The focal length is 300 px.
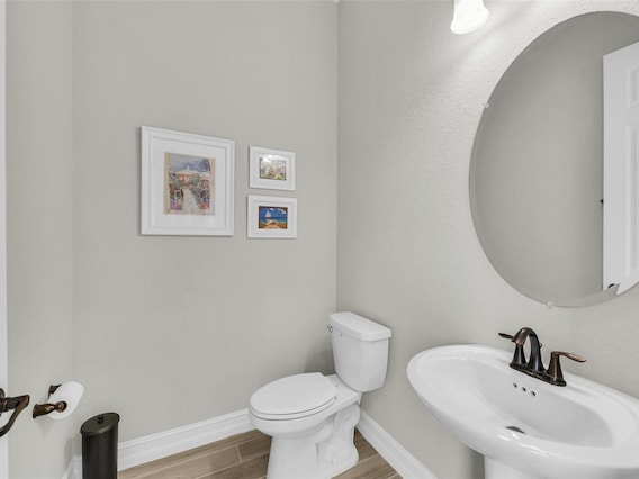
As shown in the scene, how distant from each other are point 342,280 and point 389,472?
44.2 inches

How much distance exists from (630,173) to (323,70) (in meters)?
1.90

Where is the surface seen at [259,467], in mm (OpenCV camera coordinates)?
(-322, 1228, 1613)

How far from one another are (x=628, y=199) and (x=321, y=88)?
1865mm

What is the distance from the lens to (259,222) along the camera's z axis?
6.35 feet

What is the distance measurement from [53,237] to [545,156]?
1.94 meters

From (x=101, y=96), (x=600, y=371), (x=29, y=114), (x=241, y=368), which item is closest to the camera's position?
(x=600, y=371)

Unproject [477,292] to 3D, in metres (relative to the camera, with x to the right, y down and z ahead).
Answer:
(0.65, 0.22, 1.21)

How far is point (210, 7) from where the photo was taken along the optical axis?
5.85ft

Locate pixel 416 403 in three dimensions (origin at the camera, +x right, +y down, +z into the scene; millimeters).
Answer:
(492, 824, 1494)

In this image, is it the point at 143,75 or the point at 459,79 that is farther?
the point at 143,75

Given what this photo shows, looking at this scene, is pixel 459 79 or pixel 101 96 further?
pixel 101 96

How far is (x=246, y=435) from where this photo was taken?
1.87 m

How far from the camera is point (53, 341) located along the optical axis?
4.11 feet

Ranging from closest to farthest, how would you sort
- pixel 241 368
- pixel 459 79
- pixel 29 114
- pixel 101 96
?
pixel 29 114 → pixel 459 79 → pixel 101 96 → pixel 241 368

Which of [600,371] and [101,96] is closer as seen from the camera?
[600,371]

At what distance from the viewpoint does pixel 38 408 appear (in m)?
0.73

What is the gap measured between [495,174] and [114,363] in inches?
80.4

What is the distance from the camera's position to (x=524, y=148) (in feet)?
3.52

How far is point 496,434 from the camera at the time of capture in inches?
26.4

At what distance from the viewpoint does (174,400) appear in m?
1.73

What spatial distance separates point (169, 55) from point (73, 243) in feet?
3.73

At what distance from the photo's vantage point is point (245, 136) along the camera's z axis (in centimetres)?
190
